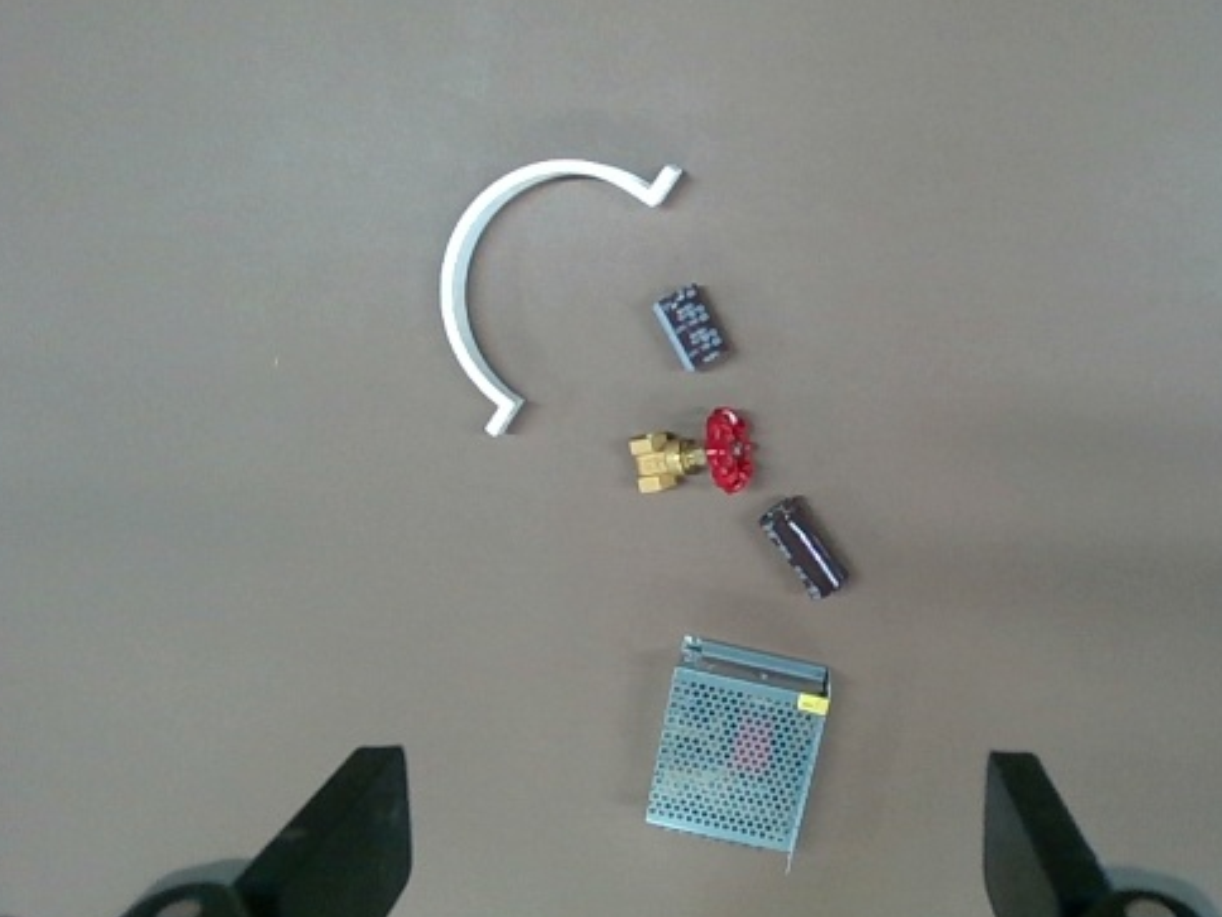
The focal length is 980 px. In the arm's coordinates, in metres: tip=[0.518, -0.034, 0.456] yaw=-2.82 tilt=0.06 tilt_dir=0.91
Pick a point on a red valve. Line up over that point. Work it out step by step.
Red valve: at (730, 448)
Spot straight below the gripper: (777, 444)
Gap right in the image ≈ -0.027 m
Gap up in the image ≈ 0.005 m
Image right, in the arm's axes = (cos(yaw), sin(yaw)) = (cos(-2.82), sin(-2.82)) = (-0.949, -0.316)
Image up, in the arm's axes = (-sin(yaw), cos(yaw)) = (0.316, -0.949)
Move = gap right × image right + gap up × image up = -0.027 × (-0.949, -0.316) + 0.005 × (0.316, -0.949) = (0.027, 0.004) m
Target = tip + move = (0.518, -0.034) + (0.027, 0.004) = (0.545, -0.030) m
Length of the move = √(0.027² + 0.004²) = 0.027 m
Lined up to begin with (within 0.02 m)? 0.027 ≥ 0.02, so no
